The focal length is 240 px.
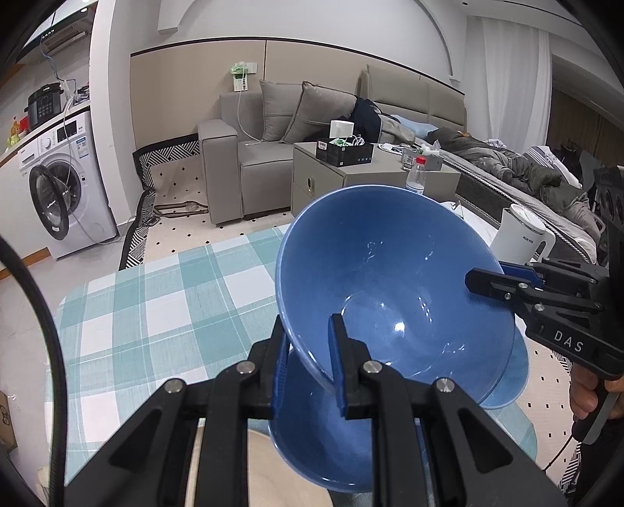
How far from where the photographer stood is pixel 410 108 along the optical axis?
1970mm

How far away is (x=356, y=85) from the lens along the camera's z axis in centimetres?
177.0

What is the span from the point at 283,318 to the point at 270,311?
0.26m

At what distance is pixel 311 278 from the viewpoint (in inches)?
6.19

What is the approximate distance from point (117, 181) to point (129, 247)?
1.320 ft

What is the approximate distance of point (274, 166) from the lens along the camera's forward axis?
1.20 metres

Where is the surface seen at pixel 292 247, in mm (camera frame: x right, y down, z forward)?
(-10, -7, 139)

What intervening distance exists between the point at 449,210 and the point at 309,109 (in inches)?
55.22

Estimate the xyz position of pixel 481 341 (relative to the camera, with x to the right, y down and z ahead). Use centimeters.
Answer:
(12.2, 5.8, 13.1)

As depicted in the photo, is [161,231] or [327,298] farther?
[161,231]

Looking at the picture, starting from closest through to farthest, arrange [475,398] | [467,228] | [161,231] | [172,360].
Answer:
[475,398], [467,228], [172,360], [161,231]

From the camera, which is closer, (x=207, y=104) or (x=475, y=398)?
(x=475, y=398)

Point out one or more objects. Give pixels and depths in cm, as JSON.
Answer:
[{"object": "desk", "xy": [156, 304], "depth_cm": 33.7}, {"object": "big blue bowl", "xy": [390, 289], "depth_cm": 20.0}]

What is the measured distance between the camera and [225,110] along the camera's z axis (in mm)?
1398

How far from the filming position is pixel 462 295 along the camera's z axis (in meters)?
0.17

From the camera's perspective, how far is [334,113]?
4.370 feet

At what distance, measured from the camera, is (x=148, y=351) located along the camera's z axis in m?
0.27

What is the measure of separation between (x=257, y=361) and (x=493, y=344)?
15.0cm
